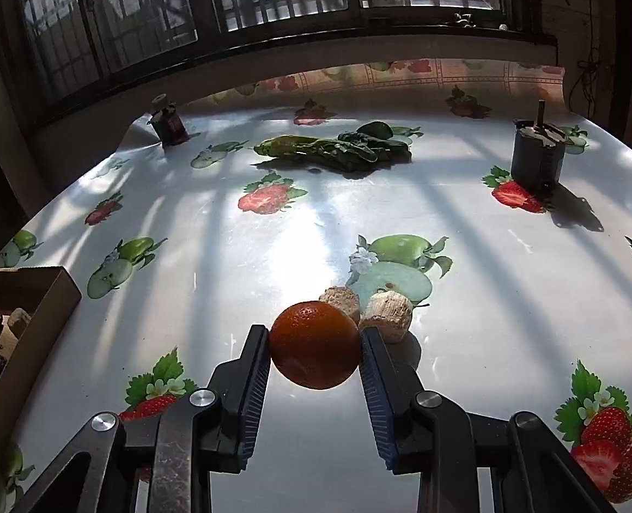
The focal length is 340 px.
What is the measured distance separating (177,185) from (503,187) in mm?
397

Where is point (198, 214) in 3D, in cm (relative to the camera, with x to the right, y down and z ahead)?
(-12.8, -4.5, 34.6)

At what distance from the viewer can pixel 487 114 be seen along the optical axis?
45.2 cm

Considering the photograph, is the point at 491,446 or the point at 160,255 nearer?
the point at 491,446

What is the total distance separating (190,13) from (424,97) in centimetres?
120.3

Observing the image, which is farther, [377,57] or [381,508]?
[377,57]

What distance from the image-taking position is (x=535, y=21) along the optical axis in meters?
0.784

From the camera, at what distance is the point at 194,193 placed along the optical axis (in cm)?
38.6

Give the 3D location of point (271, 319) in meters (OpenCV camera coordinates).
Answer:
(-0.030, 0.043, 0.222)

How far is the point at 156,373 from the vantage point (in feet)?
0.648

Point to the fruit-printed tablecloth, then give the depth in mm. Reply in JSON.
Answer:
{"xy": [506, 263], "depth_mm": 223}

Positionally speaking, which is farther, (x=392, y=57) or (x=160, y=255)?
(x=392, y=57)

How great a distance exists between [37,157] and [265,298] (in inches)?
85.48

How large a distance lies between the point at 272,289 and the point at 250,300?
0.018m

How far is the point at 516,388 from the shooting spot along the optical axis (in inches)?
5.99

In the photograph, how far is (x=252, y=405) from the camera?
0.082 meters

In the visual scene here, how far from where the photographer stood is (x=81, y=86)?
1361 millimetres

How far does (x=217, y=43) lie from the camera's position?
116.2cm
